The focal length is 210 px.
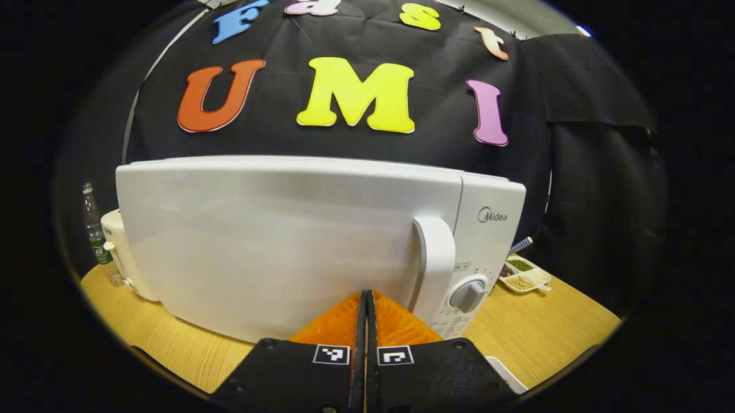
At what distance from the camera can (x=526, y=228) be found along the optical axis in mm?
681

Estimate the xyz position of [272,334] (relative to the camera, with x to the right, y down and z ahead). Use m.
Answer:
(-0.094, 0.144, 0.149)

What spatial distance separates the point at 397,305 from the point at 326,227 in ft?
0.240

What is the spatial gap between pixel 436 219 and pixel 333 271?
0.259ft

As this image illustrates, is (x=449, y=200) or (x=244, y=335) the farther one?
(x=244, y=335)

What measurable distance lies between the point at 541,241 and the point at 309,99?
43.39 inches

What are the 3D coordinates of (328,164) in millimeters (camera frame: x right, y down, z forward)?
(-23, -28, 116)

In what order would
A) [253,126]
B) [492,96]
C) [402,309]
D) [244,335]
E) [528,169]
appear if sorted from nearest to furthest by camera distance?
[402,309] < [244,335] < [253,126] < [492,96] < [528,169]

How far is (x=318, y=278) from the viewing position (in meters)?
0.133

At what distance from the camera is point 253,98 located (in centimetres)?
44.8

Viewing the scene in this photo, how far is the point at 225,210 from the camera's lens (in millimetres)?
113

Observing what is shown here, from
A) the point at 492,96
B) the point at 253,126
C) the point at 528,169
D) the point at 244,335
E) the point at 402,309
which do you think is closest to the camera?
the point at 402,309

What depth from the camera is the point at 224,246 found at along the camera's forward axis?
120 millimetres

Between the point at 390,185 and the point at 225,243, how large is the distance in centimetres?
12.3

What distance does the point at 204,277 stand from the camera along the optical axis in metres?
0.125

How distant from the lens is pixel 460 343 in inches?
2.45

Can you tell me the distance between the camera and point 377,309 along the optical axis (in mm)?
114

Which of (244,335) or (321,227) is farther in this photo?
(244,335)

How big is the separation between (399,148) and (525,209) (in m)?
0.594

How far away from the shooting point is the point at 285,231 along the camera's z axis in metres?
0.122

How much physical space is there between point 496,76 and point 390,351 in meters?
0.939

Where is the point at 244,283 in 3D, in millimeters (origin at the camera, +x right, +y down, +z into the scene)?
(-96, 69, 130)

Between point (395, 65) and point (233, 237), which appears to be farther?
point (395, 65)
